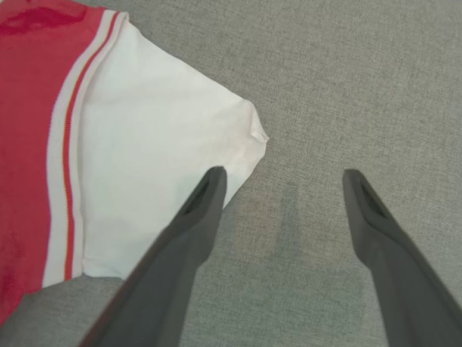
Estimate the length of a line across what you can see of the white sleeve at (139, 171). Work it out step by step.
Real span ~ 13.1 cm
Opposite edges: (83, 258), (203, 75)
Span in the image = sqrt((203 - 83)**2 + (258 - 75)**2) = 219 px
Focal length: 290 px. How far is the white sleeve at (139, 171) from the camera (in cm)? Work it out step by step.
Depth = focal length * real span / span in the image = 290 * 13.1 / 219 = 17.3 cm
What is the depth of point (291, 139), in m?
0.198
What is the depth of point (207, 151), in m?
0.186
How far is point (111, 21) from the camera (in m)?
0.186
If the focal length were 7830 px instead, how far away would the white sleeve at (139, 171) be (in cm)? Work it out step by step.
Depth = focal length * real span / span in the image = 7830 * 13.1 / 219 = 468.4 cm
